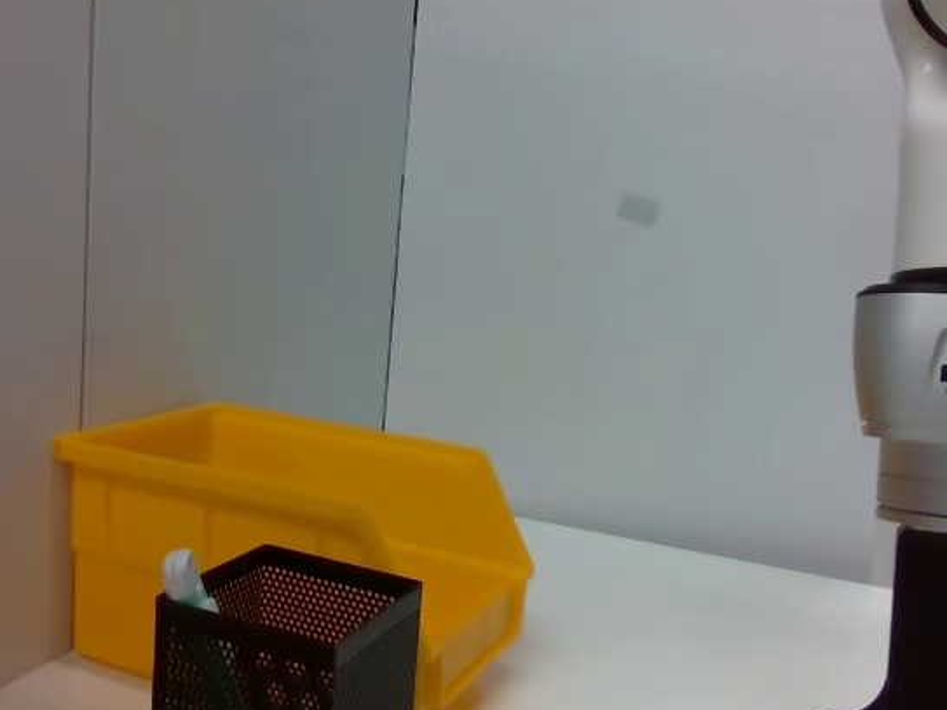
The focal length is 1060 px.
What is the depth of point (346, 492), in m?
0.615
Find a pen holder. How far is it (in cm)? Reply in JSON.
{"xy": [293, 679], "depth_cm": 34.7}
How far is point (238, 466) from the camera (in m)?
0.648
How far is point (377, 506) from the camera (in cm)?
60.7
